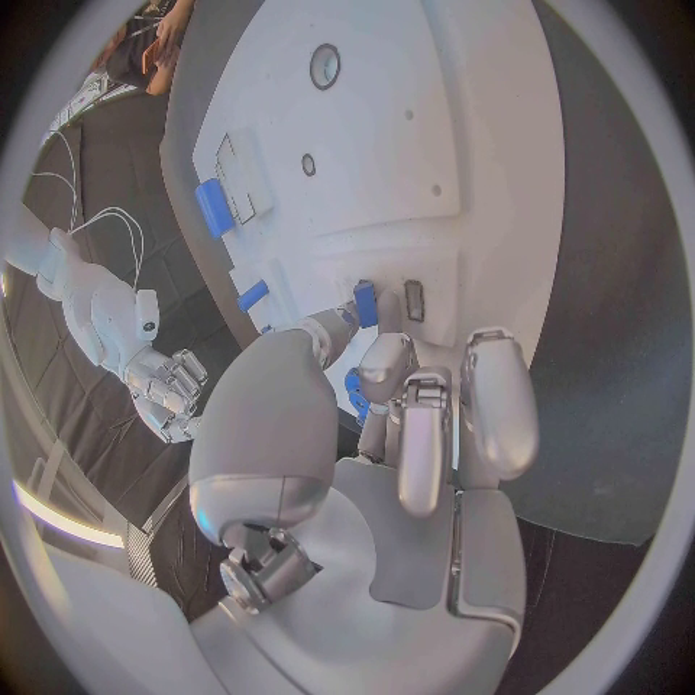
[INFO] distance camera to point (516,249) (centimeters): 7
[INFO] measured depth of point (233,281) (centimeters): 29
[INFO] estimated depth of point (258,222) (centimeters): 18
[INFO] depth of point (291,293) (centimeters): 21
